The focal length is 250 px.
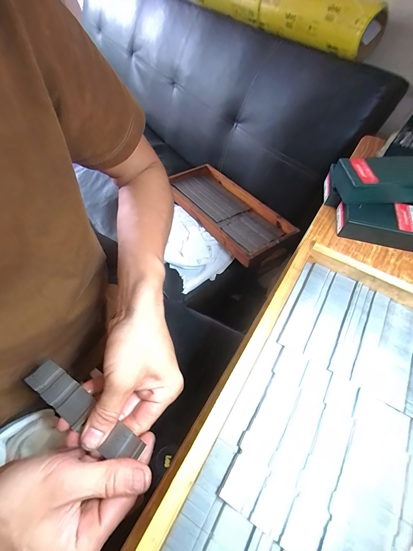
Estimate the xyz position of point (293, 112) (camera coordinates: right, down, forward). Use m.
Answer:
(0.225, -0.425, 0.659)

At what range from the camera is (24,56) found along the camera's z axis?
178mm

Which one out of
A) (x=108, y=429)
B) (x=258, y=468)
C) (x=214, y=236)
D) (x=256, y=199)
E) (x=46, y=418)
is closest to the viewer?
(x=258, y=468)

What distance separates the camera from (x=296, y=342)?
25.7cm

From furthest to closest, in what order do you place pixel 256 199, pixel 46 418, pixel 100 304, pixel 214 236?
pixel 256 199 > pixel 214 236 > pixel 100 304 > pixel 46 418

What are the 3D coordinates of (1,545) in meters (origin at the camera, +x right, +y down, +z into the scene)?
(-0.132, 0.174, 0.163)

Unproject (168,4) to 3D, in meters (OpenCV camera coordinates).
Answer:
(-0.153, -1.085, 1.015)

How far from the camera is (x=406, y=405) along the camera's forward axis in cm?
23.1

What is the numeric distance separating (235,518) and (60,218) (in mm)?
293

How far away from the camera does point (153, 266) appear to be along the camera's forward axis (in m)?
0.280

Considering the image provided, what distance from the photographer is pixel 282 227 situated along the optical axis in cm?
75.7

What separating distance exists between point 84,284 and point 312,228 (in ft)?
1.027

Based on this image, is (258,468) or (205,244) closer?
(258,468)

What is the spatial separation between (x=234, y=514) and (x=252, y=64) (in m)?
0.951

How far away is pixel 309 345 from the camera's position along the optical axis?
25.5 cm

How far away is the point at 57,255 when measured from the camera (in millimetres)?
264

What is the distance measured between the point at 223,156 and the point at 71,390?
35.73 inches

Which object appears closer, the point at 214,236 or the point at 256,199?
the point at 214,236

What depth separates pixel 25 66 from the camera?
0.180m

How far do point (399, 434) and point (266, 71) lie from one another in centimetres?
81.5

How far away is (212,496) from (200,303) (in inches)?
23.04

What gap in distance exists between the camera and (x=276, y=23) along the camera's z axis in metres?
0.727

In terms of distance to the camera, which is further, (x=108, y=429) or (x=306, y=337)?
(x=306, y=337)
